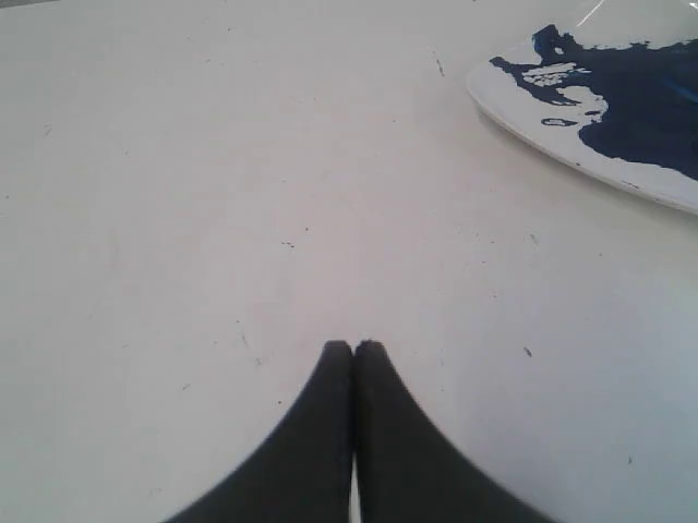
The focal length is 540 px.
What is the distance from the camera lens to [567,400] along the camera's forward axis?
9.14 inches

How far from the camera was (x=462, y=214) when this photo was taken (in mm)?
323

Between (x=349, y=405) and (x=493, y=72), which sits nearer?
(x=349, y=405)

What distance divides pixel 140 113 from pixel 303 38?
6.77 inches

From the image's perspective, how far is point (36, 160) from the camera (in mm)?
407

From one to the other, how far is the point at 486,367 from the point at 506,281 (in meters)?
0.055

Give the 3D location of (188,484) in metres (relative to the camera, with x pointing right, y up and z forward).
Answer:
(-0.064, -0.100, 0.219)

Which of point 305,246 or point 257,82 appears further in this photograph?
point 257,82

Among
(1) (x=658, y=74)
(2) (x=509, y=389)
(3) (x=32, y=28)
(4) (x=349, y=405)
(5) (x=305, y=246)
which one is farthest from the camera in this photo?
(3) (x=32, y=28)

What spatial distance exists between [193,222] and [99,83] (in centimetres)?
23.5

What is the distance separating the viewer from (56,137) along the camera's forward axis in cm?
42.7

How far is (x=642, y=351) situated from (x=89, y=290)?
28.5cm

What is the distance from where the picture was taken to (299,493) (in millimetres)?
64

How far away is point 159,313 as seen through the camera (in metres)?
0.287

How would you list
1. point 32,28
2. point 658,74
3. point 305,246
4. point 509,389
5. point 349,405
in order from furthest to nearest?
point 32,28 > point 658,74 > point 305,246 > point 509,389 > point 349,405

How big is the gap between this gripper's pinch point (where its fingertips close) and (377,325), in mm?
150

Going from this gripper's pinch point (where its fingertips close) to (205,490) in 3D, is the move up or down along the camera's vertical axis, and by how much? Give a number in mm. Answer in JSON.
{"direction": "down", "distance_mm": 69}

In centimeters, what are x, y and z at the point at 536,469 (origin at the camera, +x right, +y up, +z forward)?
(7.4, -9.1, 21.2)

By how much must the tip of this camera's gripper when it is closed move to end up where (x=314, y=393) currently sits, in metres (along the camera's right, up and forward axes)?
(-0.007, 0.005, -0.028)

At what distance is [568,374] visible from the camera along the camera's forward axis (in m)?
0.241

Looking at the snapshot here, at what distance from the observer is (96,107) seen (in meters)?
0.457

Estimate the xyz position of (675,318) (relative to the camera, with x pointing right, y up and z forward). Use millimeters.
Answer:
(156, -39, 257)

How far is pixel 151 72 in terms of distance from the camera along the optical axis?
49.4cm

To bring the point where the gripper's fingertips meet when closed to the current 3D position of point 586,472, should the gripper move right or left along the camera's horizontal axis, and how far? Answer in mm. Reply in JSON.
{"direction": "right", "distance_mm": 91}

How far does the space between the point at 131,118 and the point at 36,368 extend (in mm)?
236

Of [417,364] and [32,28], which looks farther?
[32,28]

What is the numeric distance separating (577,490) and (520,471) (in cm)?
2.1
